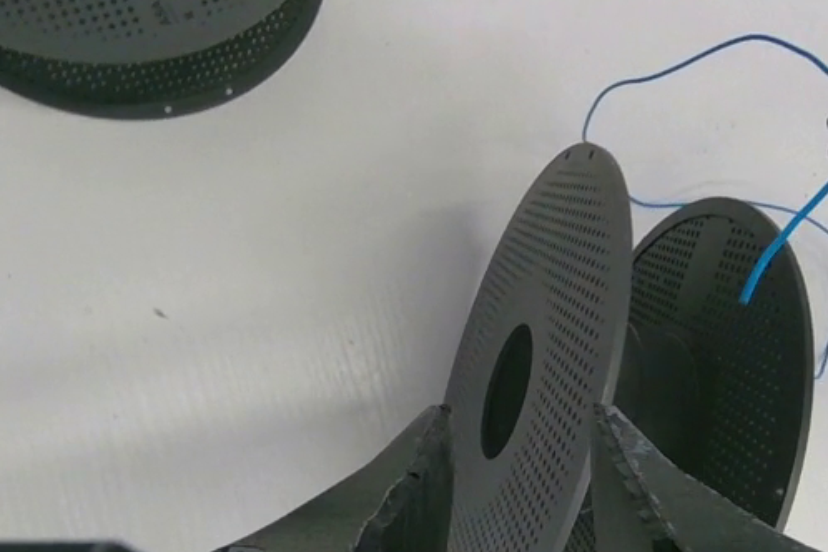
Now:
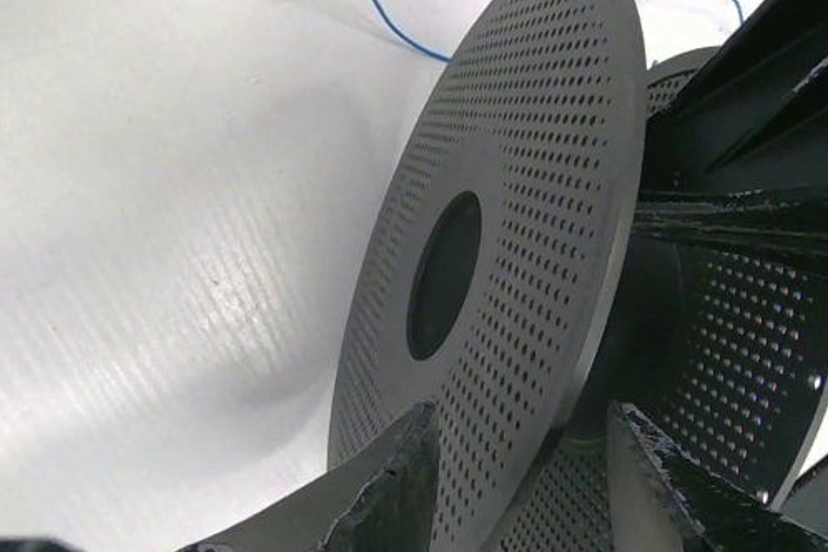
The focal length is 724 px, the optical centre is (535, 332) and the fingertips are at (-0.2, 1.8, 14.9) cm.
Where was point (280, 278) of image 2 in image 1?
[399, 346]
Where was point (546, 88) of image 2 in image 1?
[572, 247]
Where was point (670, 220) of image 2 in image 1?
[697, 335]
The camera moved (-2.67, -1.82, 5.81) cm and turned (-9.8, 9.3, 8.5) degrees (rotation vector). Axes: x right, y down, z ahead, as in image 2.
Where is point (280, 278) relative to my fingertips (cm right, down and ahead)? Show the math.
In image 1: (399, 346)
Lens distortion: small
Without the rotation = (399, 346) rotated by (9.8, -9.3, -8.5) degrees = (265, 250)
Disparity in y = 250 − 278 = -28 px
Pixels from centre = 250 − 332 = -82 px
Depth = (focal length × move down − pixels from centre × move ahead) / disparity = (724 × (-1.82) − (-82) × 5.81) / (-28) = (-1317.68 − (-476.42)) / (-28) = -841.26 / (-28) = 30.0 cm
Right of the camera = (x − centre x) × depth / focal length = (280 − 535) × 30.0 / 724 = -10.6 cm
Down from the camera = (y − centre y) × depth / focal length = (278 − 332) × 30.0 / 724 = -2.2 cm
Offset = (right, down, depth) − fingertips = (-10.6, -2.2, 30.0) − (-0.2, 1.8, 14.9) = (-10.4, -4.0, 15.1) cm
Between the fingers? no
